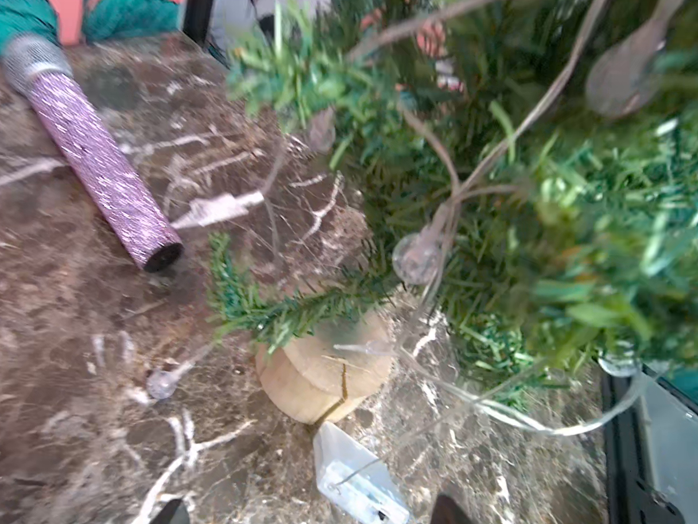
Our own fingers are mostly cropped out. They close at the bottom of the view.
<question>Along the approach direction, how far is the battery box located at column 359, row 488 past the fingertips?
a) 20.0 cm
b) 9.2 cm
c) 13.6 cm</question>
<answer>b)</answer>
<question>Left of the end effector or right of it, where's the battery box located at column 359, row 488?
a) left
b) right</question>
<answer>b)</answer>
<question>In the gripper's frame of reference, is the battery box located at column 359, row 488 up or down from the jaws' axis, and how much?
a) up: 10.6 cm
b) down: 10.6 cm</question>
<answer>b)</answer>
